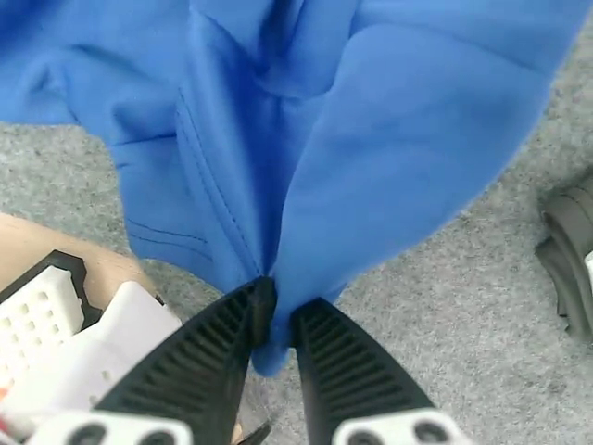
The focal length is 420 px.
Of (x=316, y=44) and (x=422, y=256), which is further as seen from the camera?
(x=422, y=256)

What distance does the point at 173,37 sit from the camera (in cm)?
15.5

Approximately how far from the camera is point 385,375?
9.2 centimetres

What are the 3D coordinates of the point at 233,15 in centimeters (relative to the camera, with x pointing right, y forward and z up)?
(-2.6, 15.0, 7.4)

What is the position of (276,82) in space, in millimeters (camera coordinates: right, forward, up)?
(-11, 162, 54)

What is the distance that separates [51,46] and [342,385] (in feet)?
0.513

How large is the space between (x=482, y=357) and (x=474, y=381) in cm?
1.7

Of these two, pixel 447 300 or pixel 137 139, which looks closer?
pixel 137 139

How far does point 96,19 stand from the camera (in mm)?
155

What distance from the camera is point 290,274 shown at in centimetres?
13.0

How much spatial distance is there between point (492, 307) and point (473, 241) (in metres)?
0.044

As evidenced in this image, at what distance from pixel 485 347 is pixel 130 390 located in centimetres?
21.5

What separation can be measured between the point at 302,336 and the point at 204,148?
84 mm

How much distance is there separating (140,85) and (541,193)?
0.194 metres

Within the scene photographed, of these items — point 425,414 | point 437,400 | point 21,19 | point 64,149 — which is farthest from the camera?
point 437,400

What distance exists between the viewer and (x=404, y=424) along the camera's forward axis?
0.076 meters

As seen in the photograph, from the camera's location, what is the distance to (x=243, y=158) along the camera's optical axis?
14.9 centimetres

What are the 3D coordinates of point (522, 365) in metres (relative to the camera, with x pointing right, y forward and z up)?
(0.130, 0.251, -0.085)

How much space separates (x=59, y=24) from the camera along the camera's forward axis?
6.02 inches

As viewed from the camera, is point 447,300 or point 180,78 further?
point 447,300

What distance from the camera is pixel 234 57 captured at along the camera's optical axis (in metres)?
0.154

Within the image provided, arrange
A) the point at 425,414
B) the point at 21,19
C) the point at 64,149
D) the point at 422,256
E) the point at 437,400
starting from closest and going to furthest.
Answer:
the point at 425,414 → the point at 21,19 → the point at 64,149 → the point at 422,256 → the point at 437,400

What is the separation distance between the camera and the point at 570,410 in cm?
26.9
